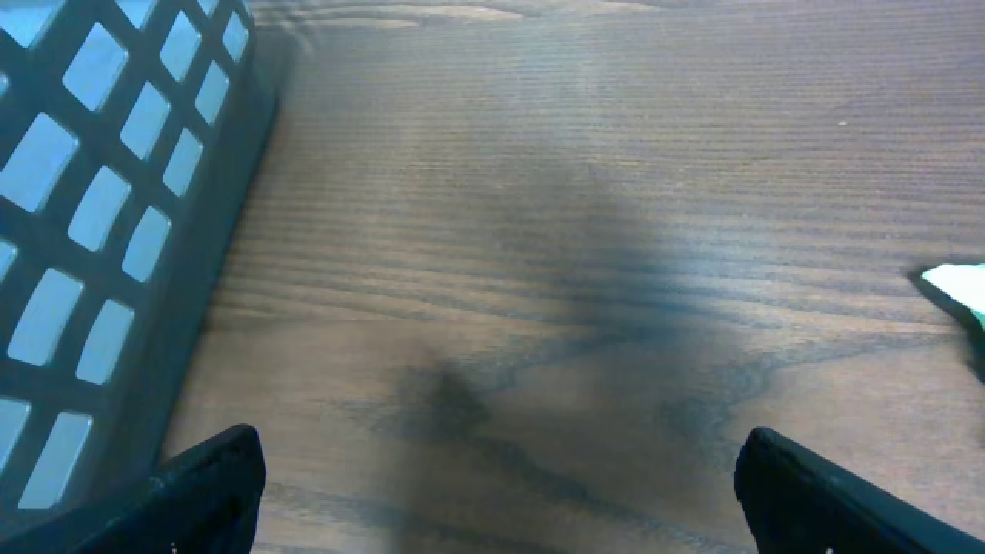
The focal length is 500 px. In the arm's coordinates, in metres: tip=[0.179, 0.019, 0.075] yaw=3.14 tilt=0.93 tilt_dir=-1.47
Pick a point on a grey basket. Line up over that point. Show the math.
Grey basket: at (139, 94)
Spot straight below the gripper: (524, 486)
Offset right in the image ≈ -0.118 m
Offset up in the image ≈ 0.114 m
Image right, in the arm's axes = (cos(yaw), sin(yaw)) = (cos(3.14), sin(3.14)) = (-1.000, 0.002)
Image up, in the arm's axes = (-sin(yaw), cos(yaw)) = (-0.002, -1.000)
Move = offset right × image right + offset up × image up = -0.118 × (-1.000, 0.002) + 0.114 × (-0.002, -1.000) = (0.118, -0.114) m
New position = tip + move = (0.179, 0.019) + (0.118, -0.114) = (0.297, -0.095) m
Distance to move = √(0.118² + (-0.114)²) = 0.164 m
Lined up before moving (within 0.02 m)? 0.164 ≥ 0.02, so no
